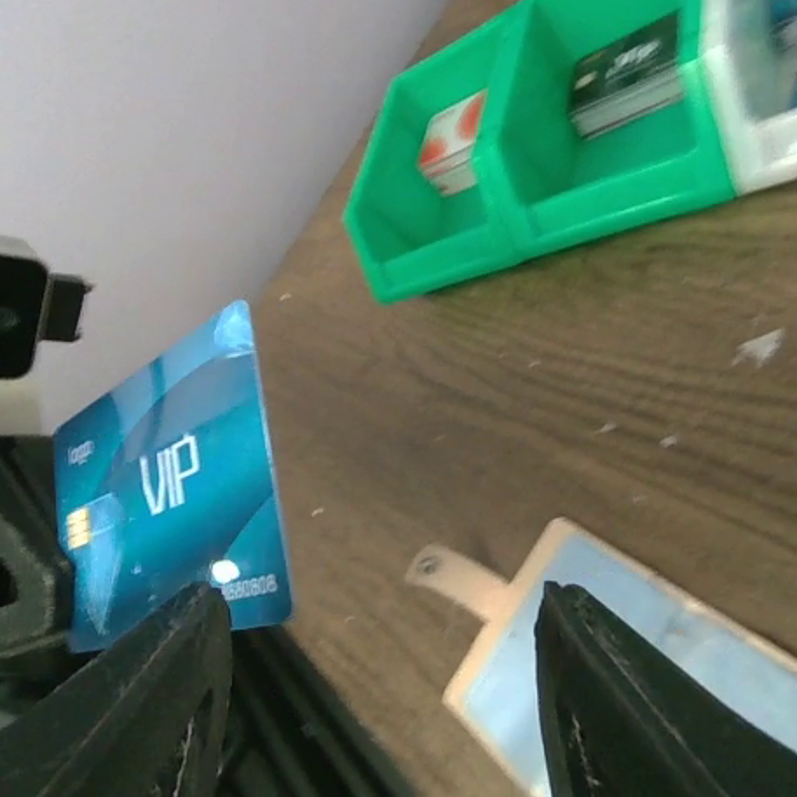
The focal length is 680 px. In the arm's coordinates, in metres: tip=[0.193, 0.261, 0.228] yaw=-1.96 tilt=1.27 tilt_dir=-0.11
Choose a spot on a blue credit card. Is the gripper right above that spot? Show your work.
Blue credit card: at (164, 482)
Spot straight below the gripper: right of the image
Error right in the image ≈ -0.044 m
Error up in the image ≈ 0.035 m
Image right, in the arm's axes = (cos(yaw), sin(yaw)) = (cos(-1.96), sin(-1.96)) = (-0.379, -0.925)
Image up, in the arm's axes = (-sin(yaw), cos(yaw)) = (0.925, -0.379)
Move = error right × image right + error up × image up = -0.044 × (-0.379, -0.925) + 0.035 × (0.925, -0.379) = (0.049, 0.027) m
Goal = tip + move = (0.193, 0.261) + (0.049, 0.027) = (0.242, 0.288) m
Length of the move = √(0.049² + 0.027²) = 0.056 m
Lined up (within 0.02 m)? 0.056 ≥ 0.02, so no
